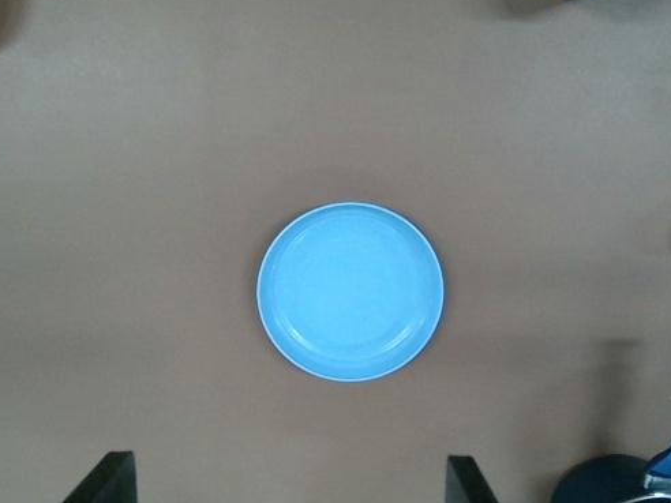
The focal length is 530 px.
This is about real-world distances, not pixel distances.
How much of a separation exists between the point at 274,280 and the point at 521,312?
27.9 centimetres

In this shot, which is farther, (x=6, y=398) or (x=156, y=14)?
(x=6, y=398)

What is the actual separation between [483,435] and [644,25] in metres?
0.47

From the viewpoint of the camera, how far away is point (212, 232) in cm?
57.5

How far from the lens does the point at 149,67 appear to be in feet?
1.78

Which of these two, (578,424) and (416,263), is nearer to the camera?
(416,263)

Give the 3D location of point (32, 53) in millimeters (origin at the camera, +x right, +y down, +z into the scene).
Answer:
(-309, -201, 539)

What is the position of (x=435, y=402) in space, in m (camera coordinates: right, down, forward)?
(0.118, 0.179, 0.616)

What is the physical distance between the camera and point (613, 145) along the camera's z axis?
55.8 centimetres

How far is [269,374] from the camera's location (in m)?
0.61

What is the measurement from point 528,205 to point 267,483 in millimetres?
449

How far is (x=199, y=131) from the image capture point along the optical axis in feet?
1.82

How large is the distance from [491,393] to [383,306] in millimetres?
171

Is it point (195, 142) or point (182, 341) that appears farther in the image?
point (182, 341)

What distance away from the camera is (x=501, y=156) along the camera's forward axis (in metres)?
0.56

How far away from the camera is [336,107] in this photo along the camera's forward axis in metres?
0.55

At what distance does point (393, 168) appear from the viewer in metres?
0.56

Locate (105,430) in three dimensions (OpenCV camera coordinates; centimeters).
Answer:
(-27.7, 21.6, 62.2)

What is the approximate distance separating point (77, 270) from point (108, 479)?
511mm

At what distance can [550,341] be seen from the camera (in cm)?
60.1

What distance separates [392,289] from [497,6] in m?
0.30
